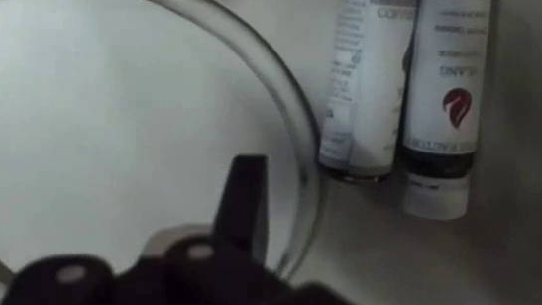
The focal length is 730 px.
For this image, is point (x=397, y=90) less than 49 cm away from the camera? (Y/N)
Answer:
Y
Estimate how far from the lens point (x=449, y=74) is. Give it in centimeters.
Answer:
~21.7 cm
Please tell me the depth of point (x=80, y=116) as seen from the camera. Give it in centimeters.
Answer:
~23.2 cm
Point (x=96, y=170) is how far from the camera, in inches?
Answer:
~9.3 in
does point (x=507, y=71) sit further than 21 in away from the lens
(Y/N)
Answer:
N
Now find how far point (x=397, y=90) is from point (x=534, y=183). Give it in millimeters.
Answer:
~76 mm
